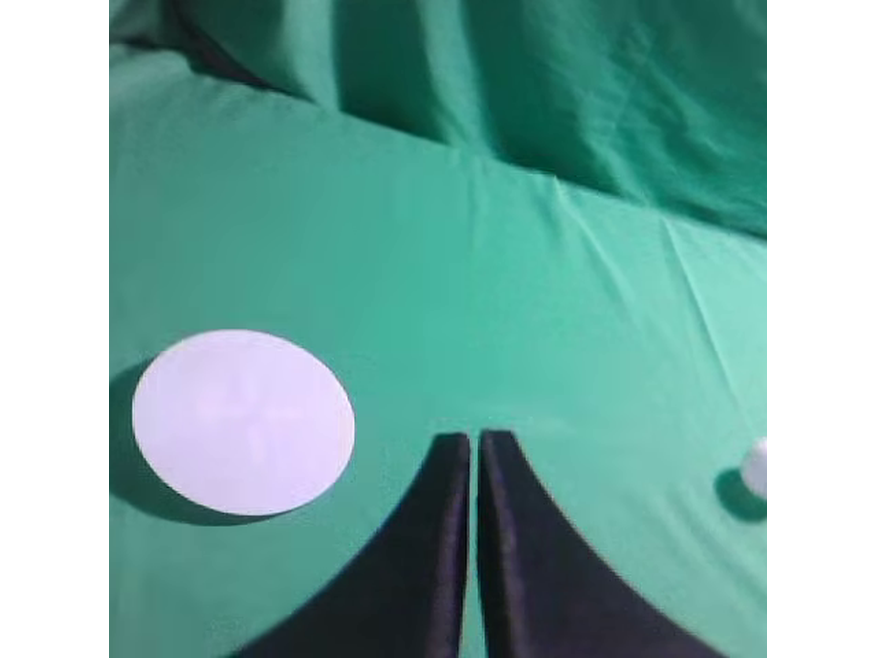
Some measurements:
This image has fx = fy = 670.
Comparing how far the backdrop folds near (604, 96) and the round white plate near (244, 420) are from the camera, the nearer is the round white plate.
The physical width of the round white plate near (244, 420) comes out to 115 millimetres.
